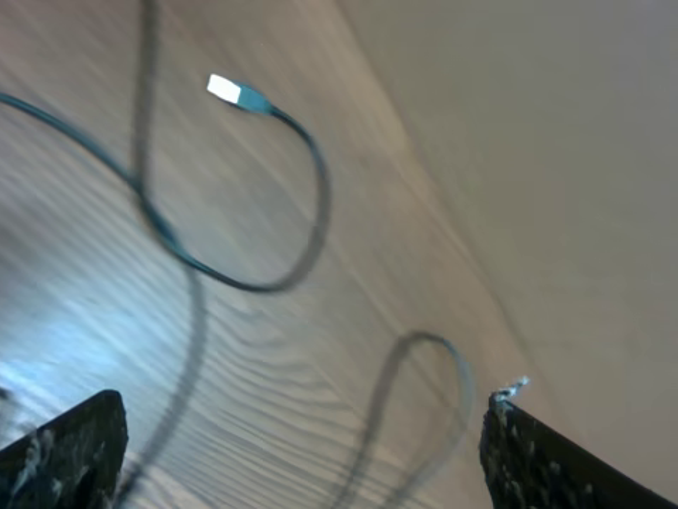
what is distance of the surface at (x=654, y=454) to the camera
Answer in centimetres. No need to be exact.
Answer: Approximately 74 centimetres.
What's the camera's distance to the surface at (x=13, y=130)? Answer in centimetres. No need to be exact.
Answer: Roughly 23 centimetres.
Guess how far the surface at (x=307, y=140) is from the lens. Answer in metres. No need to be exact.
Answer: Depth: 0.38 metres.
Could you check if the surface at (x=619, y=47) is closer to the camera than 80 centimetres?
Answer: yes
